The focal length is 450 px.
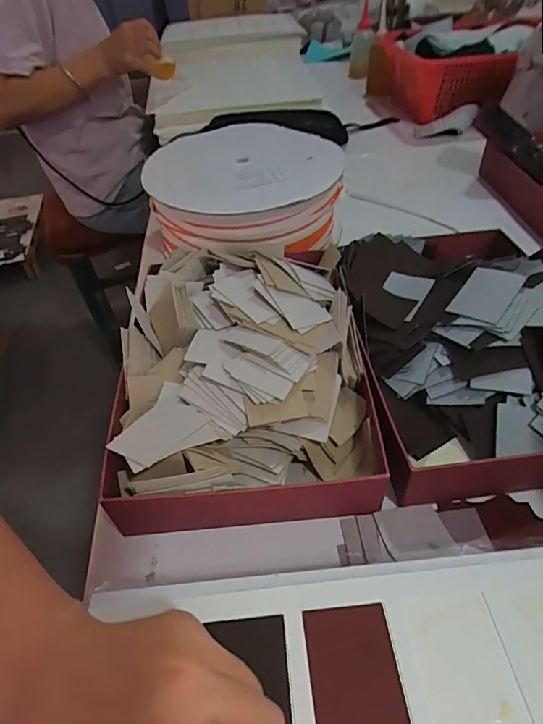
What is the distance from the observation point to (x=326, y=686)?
247 millimetres

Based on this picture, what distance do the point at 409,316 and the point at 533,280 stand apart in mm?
119

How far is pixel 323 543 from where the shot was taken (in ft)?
1.140

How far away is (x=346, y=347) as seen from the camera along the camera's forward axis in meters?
0.398

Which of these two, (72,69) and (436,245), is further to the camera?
(72,69)

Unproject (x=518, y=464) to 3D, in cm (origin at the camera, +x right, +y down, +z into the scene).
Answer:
(17.9, 7.4, 32.9)

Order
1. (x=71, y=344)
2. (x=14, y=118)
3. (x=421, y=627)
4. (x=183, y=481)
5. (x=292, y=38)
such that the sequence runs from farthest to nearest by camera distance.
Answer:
(x=71, y=344) > (x=292, y=38) > (x=14, y=118) > (x=183, y=481) > (x=421, y=627)

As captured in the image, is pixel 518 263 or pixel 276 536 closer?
pixel 276 536

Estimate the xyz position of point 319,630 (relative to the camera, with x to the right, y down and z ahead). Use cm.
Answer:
(2.8, 15.8, 26.5)

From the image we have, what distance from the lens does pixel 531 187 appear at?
2.158 ft

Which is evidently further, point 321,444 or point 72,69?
point 72,69

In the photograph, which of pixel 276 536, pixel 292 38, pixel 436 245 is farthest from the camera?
pixel 292 38

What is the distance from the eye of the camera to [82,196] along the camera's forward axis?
3.478 feet

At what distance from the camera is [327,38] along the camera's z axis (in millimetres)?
1313

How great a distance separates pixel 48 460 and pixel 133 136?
3.441 ft

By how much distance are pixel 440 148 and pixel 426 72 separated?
0.148 meters

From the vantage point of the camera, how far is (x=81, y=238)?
1.193 metres

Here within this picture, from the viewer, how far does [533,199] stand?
0.658 metres

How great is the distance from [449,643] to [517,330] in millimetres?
262

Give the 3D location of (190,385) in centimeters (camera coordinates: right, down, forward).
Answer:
(-7.0, 2.0, 39.0)

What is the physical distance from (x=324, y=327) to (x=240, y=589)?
0.741 feet

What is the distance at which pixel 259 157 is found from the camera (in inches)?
23.16

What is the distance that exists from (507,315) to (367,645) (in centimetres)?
29.8
